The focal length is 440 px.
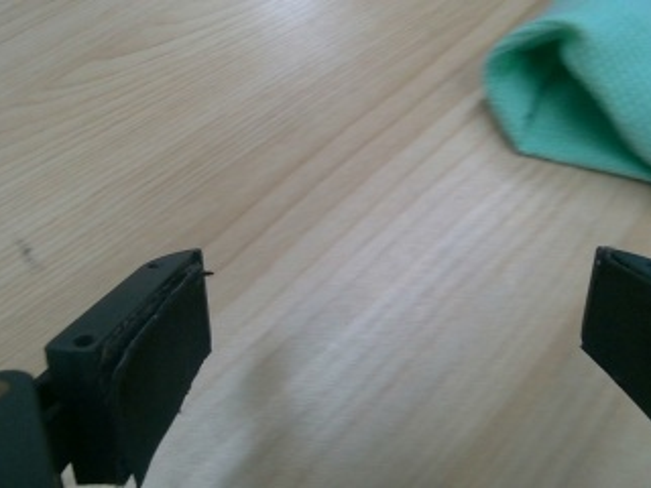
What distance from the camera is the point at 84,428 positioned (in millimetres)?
62

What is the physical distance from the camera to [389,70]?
0.177 meters

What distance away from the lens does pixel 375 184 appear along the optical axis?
0.509 feet

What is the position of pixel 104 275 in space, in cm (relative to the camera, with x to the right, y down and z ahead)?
(-7.2, 1.0, 14.8)

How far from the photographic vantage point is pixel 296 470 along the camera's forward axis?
12.0 centimetres

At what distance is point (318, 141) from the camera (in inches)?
6.47

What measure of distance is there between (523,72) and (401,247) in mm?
80

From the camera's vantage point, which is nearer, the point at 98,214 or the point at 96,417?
the point at 96,417

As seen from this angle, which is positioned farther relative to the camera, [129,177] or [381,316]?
[129,177]

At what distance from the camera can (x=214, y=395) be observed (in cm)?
13.0

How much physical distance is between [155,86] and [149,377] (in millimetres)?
144

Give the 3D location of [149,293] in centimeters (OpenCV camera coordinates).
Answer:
(-2.9, 0.8, 7.4)

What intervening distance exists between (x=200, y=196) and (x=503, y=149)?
0.110 meters

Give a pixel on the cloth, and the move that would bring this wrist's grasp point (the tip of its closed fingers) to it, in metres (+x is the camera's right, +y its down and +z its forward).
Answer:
(617, 92), offset (0.079, -0.057, 0.024)

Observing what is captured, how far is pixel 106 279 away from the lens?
0.147 m

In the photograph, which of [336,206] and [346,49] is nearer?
[336,206]

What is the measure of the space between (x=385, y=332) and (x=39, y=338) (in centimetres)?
10.7

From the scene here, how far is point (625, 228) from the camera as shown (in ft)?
0.465
